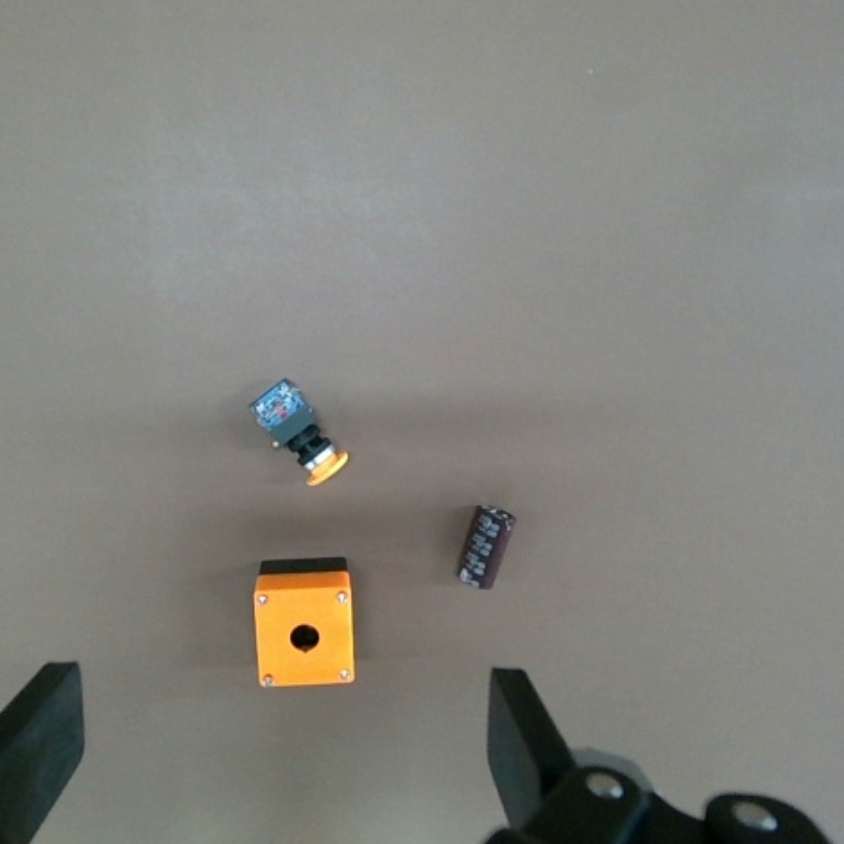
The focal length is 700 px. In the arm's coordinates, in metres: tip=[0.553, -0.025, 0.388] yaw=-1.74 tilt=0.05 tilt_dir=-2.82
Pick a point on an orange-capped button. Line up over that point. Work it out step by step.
Orange-capped button: at (300, 436)
Spot straight below the gripper: (307, 435)
Gap right in the picture ~ -0.006 m
Gap up in the picture ~ -0.001 m
Picture right, in the arm's axes = (cos(yaw), sin(yaw)) = (cos(-1.74), sin(-1.74)) = (-0.168, -0.986)
Picture up, in the arm's axes = (-sin(yaw), cos(yaw)) = (0.986, -0.168)
Move = gap right * picture right + gap up * picture up = -0.006 * (-0.168, -0.986) + (-0.001) * (0.986, -0.168) = (0.000, 0.006) m
Target = tip + move = (0.553, -0.025) + (0.000, 0.006) = (0.553, -0.019) m
Distance to move = sqrt(0.000**2 + 0.006**2) = 0.006 m
Lined up before the move (within 0.02 m)? 0.006 < 0.02, so yes
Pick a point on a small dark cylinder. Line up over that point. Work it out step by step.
Small dark cylinder: at (486, 547)
Spot straight below the gripper: (307, 435)
Gap right in the picture ~ 0.138 m
Gap up in the picture ~ -0.091 m
Picture right, in the arm's axes = (cos(yaw), sin(yaw)) = (cos(-1.74), sin(-1.74)) = (-0.168, -0.986)
Picture up, in the arm's axes = (-sin(yaw), cos(yaw)) = (0.986, -0.168)
Move = gap right * picture right + gap up * picture up = 0.138 * (-0.168, -0.986) + (-0.091) * (0.986, -0.168) = (-0.113, -0.121) m
Target = tip + move = (0.553, -0.025) + (-0.113, -0.121) = (0.440, -0.146) m
Distance to move = sqrt((-0.113)**2 + (-0.121)**2) = 0.166 m
Lined up before the move (within 0.02 m)? 0.166 >= 0.02, so no
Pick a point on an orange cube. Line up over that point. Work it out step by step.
Orange cube: at (301, 628)
Spot straight below the gripper: (307, 435)
Gap right in the picture ~ -0.007 m
Gap up in the picture ~ -0.148 m
Picture right, in the arm's axes = (cos(yaw), sin(yaw)) = (cos(-1.74), sin(-1.74)) = (-0.168, -0.986)
Picture up, in the arm's axes = (-sin(yaw), cos(yaw)) = (0.986, -0.168)
Move = gap right * picture right + gap up * picture up = -0.007 * (-0.168, -0.986) + (-0.148) * (0.986, -0.168) = (-0.145, 0.032) m
Target = tip + move = (0.553, -0.025) + (-0.145, 0.032) = (0.408, 0.007) m
Distance to move = sqrt((-0.145)**2 + 0.032**2) = 0.148 m
Lined up before the move (within 0.02 m)? 0.148 >= 0.02, so no
